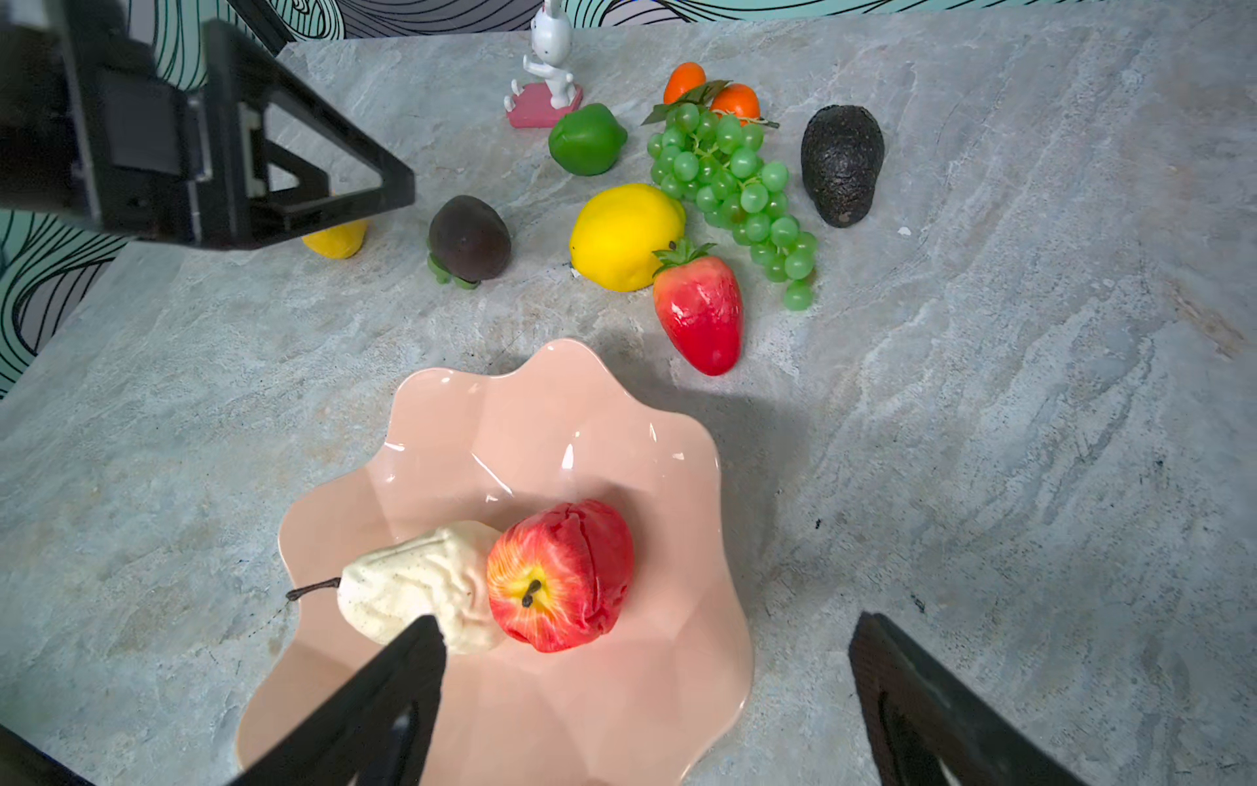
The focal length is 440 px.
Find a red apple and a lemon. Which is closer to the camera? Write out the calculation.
Red apple: at (560, 561), depth ~ 20.1 cm
Lemon: at (630, 219), depth ~ 30.2 cm
Depths: 20.1 < 30.2
Answer: red apple
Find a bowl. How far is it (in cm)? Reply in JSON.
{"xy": [609, 713], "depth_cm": 22.1}
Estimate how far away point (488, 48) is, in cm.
52.4
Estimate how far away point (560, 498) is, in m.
0.281
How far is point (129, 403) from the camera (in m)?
0.397
